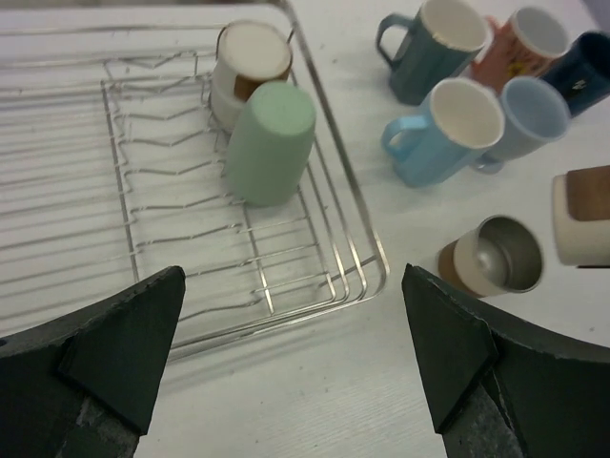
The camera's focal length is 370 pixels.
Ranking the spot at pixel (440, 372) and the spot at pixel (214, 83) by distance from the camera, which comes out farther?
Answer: spot at pixel (214, 83)
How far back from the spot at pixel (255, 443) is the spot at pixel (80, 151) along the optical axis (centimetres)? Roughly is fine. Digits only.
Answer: 5
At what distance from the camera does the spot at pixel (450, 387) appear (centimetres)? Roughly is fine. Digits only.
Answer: 10
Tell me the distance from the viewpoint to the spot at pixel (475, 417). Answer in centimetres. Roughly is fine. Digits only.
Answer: 9
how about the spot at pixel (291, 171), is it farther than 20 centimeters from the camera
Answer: yes
